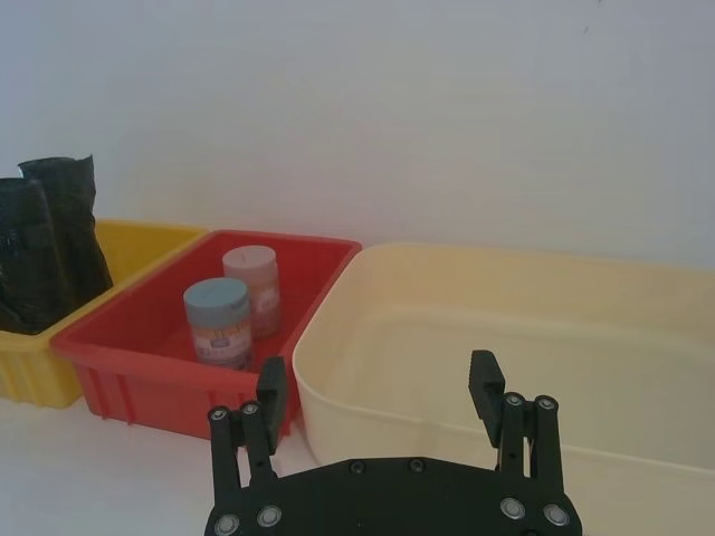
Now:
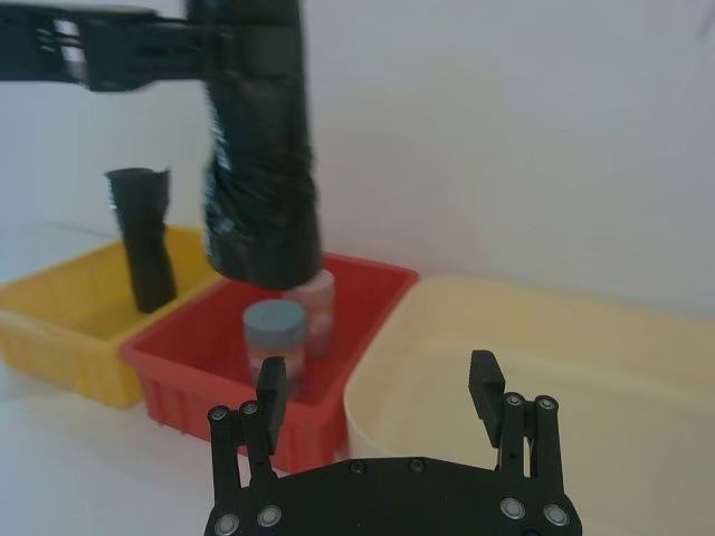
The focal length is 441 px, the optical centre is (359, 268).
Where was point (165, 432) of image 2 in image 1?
[112, 424]
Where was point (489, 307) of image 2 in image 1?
[432, 269]
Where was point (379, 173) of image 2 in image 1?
[313, 146]
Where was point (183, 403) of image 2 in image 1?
[128, 391]
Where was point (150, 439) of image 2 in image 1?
[95, 433]
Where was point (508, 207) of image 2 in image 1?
[442, 170]
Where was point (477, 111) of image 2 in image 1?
[404, 76]
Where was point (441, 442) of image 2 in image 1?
[395, 400]
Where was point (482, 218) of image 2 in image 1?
[418, 183]
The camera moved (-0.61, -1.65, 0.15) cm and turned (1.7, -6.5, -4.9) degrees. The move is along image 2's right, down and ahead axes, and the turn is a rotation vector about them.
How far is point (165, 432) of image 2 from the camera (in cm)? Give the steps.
Match in image 1: (112, 424)
Lens distortion: small
Corrected for the turn = (112, 424) rotated by (-1.7, 6.5, 4.9) degrees = (160, 411)
Disparity in y = 411 - 432 = -21 px
Pixels from centre = 411 - 268 = 143 px
Depth = (focal length × move down - pixels from centre × move ahead) / disparity = (441 × (-1.65) - 143 × 0.15) / (-21) = (-727.65 - 21.45) / (-21) = -749.1 / (-21) = 35.7 cm
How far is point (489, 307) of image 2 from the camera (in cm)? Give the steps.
Match in image 1: (432, 269)
Lens distortion: small
Corrected for the turn = (432, 269) rotated by (-1.7, 6.5, 4.9) degrees = (484, 291)
Disparity in y = 291 - 307 = -16 px
Pixels from centre = 291 - 268 = 23 px
Depth = (focal length × move down - pixels from centre × move ahead) / disparity = (441 × (-1.65) - 23 × 0.15) / (-16) = (-727.65 - 3.45) / (-16) = -731.1 / (-16) = 45.7 cm
